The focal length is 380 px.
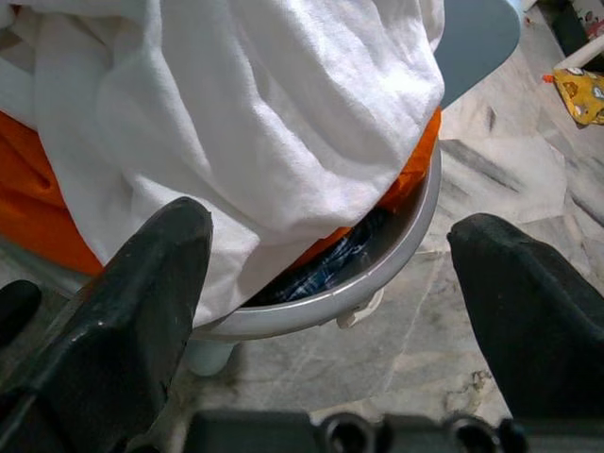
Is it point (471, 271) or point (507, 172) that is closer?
point (471, 271)

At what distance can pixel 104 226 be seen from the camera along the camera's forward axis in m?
0.168

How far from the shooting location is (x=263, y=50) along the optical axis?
14.2 cm

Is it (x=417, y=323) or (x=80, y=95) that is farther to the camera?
(x=417, y=323)

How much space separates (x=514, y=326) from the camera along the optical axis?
0.076m

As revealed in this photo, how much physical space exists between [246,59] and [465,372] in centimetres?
96.4

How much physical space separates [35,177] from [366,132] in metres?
0.150

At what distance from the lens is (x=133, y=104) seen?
142mm

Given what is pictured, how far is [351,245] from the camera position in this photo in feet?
0.988

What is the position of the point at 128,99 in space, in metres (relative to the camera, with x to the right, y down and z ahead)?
(-0.063, -0.046, 0.142)

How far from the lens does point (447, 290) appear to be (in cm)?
98.2

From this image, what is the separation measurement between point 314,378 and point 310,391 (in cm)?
2.4

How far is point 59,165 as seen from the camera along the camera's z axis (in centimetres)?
16.3

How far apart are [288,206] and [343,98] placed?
0.161 ft

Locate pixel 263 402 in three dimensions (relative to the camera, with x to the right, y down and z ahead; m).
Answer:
(-0.070, 0.341, 0.737)

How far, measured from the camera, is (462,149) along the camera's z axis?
47.69 inches

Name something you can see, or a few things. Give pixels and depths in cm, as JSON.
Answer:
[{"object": "grey basin", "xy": [377, 274], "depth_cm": 26.5}]

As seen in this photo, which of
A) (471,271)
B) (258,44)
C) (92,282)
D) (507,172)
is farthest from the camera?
(507,172)
